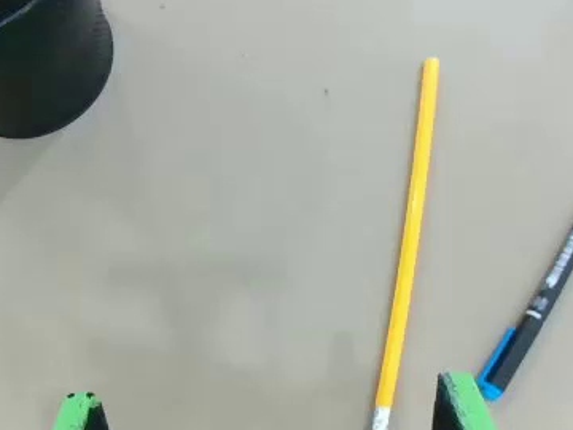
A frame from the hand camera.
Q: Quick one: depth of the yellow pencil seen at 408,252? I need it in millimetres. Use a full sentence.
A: The distance from the camera to the yellow pencil seen at 408,252 is 255 millimetres.
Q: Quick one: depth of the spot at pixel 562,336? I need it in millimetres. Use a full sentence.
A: The distance from the camera to the spot at pixel 562,336 is 265 millimetres.
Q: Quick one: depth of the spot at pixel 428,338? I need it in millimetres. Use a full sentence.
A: The distance from the camera to the spot at pixel 428,338 is 253 millimetres.
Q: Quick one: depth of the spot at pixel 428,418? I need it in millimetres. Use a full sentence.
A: The distance from the camera to the spot at pixel 428,418 is 246 millimetres.
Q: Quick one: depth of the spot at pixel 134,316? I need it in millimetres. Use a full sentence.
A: The distance from the camera to the spot at pixel 134,316 is 232 millimetres.
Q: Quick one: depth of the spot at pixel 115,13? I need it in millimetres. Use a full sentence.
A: The distance from the camera to the spot at pixel 115,13 is 253 millimetres.
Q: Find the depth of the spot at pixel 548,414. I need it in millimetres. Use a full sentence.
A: In this image, the depth of the spot at pixel 548,414 is roughly 257 millimetres.
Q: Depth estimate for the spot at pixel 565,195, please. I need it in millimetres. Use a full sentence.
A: Along the camera's viewing axis, the spot at pixel 565,195 is 279 millimetres out.
